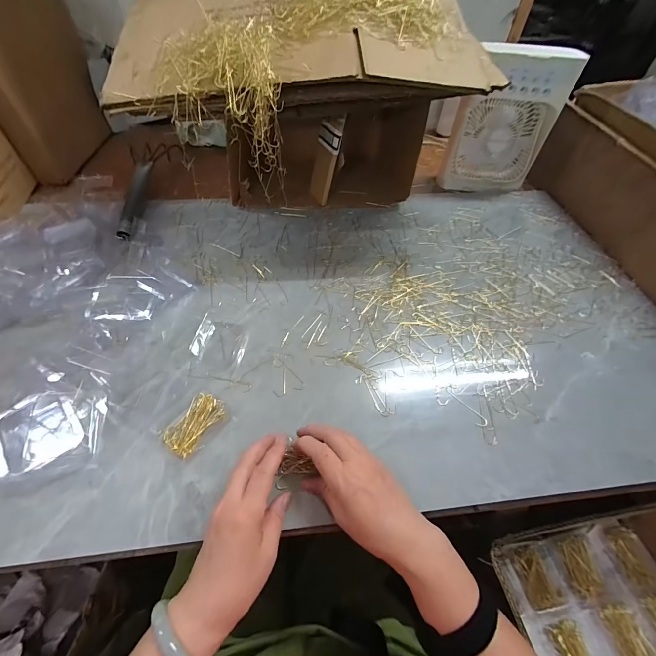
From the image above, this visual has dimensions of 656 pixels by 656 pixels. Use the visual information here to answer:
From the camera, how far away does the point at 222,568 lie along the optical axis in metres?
0.254

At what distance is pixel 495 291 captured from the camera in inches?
21.45

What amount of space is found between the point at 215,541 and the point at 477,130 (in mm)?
864

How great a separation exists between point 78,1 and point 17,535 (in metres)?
1.066

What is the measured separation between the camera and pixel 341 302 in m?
0.513

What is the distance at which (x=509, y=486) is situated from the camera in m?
0.361

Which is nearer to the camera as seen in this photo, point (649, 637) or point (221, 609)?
point (221, 609)

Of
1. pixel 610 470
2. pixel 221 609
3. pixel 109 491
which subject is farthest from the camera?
pixel 610 470

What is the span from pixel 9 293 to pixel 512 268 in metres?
0.809

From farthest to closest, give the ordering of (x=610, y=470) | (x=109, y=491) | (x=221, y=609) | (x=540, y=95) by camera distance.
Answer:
(x=540, y=95) > (x=610, y=470) > (x=109, y=491) > (x=221, y=609)

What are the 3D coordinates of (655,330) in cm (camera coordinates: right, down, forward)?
(52.7, 0.4, 52.2)

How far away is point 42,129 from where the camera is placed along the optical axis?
25.81 inches

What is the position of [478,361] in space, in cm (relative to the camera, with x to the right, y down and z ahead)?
(21.3, 4.8, 45.8)

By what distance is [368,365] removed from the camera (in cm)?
44.6

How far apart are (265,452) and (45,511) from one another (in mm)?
233

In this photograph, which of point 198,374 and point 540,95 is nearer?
point 198,374

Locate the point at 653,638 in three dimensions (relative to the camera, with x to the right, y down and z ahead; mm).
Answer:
(457, 437, 455)

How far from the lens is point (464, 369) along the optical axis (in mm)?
450

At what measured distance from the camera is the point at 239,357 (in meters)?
0.442

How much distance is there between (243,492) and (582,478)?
15.08 inches

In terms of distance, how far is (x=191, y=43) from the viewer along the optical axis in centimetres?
40.3

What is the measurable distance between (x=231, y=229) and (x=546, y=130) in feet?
2.255

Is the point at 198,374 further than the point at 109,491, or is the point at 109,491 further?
the point at 198,374
